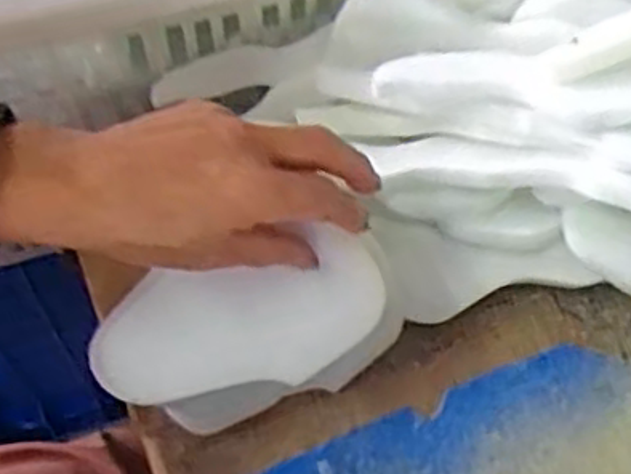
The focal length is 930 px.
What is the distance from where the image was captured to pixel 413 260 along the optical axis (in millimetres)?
540

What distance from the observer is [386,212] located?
21.53 inches

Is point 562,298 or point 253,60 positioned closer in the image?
point 562,298

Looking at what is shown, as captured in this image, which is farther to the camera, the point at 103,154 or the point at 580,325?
the point at 580,325

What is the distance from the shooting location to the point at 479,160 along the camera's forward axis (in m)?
0.533

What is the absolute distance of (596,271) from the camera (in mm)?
531

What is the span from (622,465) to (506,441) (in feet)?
0.213

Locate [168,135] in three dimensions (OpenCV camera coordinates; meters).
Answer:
(-0.066, -0.045, 0.421)

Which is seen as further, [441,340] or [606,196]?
[441,340]

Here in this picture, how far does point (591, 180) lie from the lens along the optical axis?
1.615 ft

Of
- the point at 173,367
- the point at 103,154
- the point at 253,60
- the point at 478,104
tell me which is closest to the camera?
the point at 103,154

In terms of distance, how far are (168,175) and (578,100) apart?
0.743ft

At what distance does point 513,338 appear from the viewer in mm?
560

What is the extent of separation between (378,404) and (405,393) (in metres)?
0.017

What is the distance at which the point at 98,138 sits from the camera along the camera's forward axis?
423 mm

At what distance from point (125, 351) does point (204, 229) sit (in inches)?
3.58

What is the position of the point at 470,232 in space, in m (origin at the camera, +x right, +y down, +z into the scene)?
(0.090, -0.002, 0.543)

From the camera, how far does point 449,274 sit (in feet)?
1.779

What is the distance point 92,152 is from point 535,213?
0.262 metres

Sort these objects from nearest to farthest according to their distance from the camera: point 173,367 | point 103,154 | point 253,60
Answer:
point 103,154 → point 173,367 → point 253,60

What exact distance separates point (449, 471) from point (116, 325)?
0.199 m

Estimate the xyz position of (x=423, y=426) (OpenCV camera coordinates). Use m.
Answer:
(0.061, 0.108, 0.529)

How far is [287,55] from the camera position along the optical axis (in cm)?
62.0
